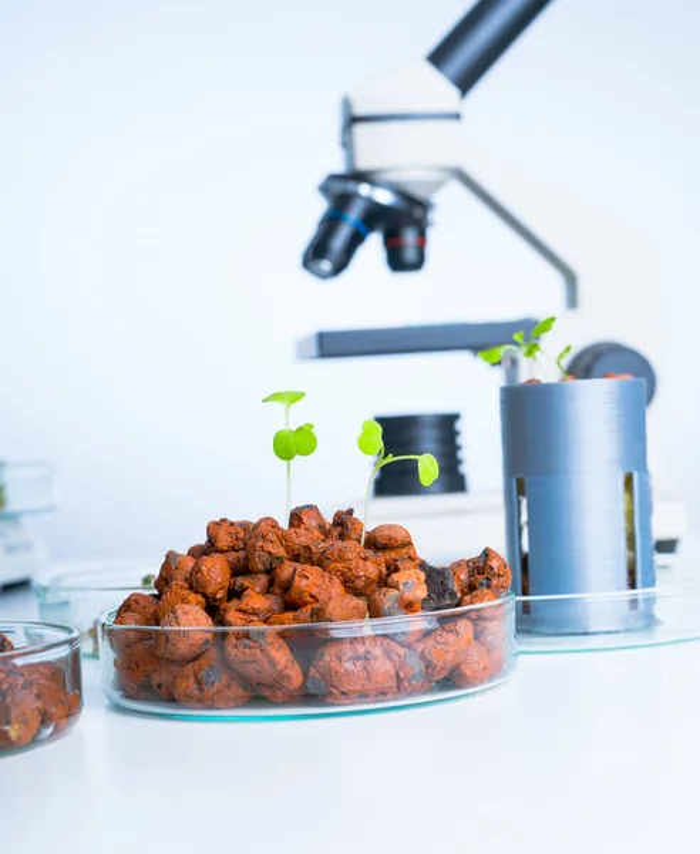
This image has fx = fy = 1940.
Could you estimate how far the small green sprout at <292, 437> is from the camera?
503 mm.

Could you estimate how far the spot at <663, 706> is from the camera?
471 mm.

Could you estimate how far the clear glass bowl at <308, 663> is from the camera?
460 mm.

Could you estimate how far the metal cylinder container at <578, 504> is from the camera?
555 mm.

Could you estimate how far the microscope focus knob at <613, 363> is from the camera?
767 mm.

